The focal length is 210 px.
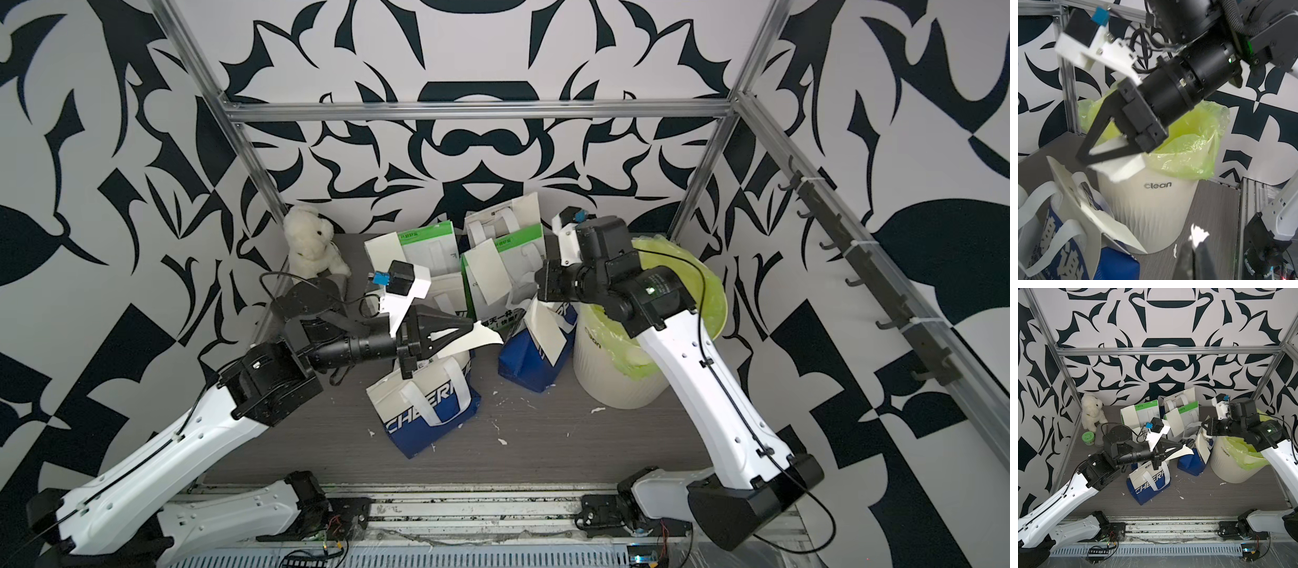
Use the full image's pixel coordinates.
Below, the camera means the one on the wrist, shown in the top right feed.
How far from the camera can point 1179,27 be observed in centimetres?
19.4

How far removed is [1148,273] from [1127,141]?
37.8 cm

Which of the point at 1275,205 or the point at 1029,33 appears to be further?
the point at 1029,33

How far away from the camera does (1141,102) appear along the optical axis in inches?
8.05

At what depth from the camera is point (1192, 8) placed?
18.6cm

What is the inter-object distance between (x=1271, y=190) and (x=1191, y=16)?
0.72 m

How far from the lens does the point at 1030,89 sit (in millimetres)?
742

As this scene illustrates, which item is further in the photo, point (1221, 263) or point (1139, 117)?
point (1221, 263)

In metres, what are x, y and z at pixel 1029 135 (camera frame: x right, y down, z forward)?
(-0.423, -0.015, 0.785)

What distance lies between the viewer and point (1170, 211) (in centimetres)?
44.3

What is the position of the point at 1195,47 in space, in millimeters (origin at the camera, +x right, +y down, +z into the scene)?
(42, -92, 217)

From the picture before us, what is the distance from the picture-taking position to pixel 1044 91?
0.79m

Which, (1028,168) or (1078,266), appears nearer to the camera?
(1078,266)

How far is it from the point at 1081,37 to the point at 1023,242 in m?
0.33

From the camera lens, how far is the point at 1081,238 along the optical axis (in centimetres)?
30.8

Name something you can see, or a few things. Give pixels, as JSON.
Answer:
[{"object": "white scrap", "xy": [1199, 235]}]

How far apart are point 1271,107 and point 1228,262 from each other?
1.446 ft

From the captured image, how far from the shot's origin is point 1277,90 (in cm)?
58.5
